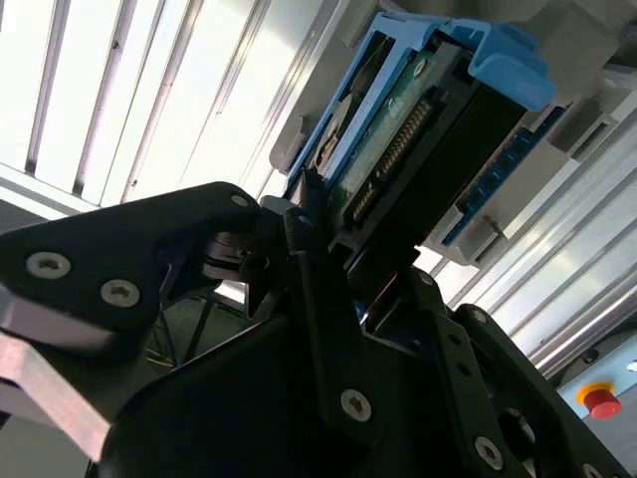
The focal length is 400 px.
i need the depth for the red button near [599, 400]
38.2 centimeters
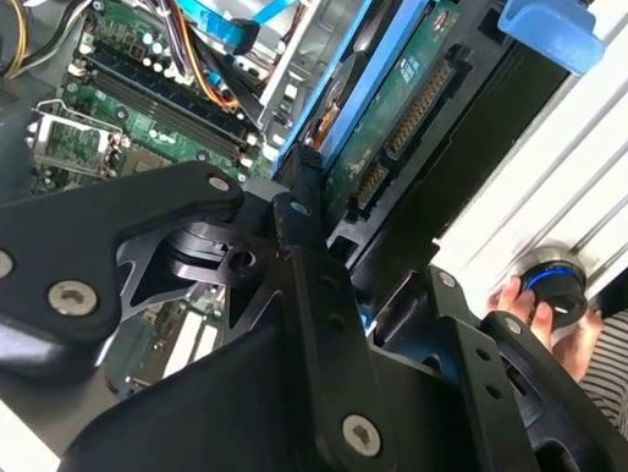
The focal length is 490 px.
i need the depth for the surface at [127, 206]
8.8 centimeters
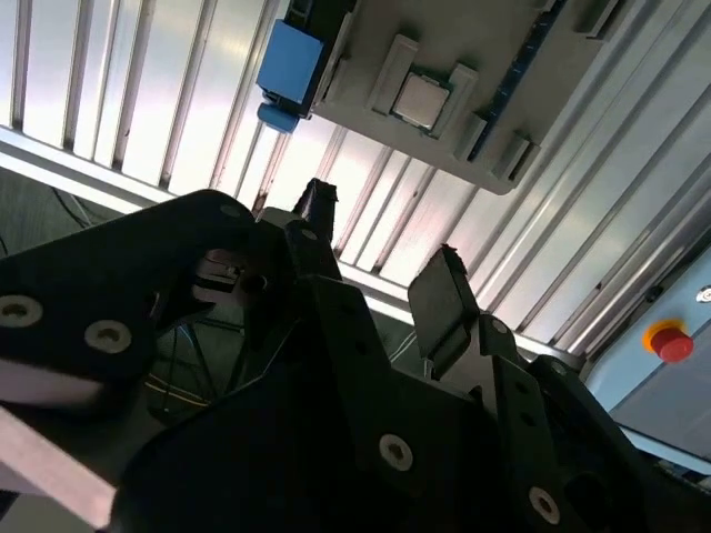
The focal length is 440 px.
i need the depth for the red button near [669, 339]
37.1 centimeters
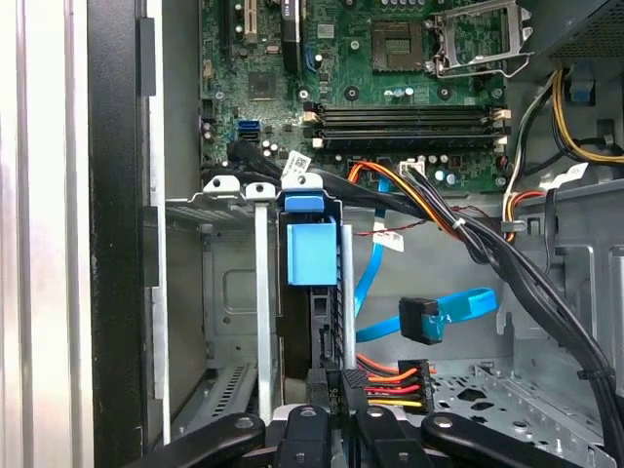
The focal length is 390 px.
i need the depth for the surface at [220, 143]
30.3 centimeters
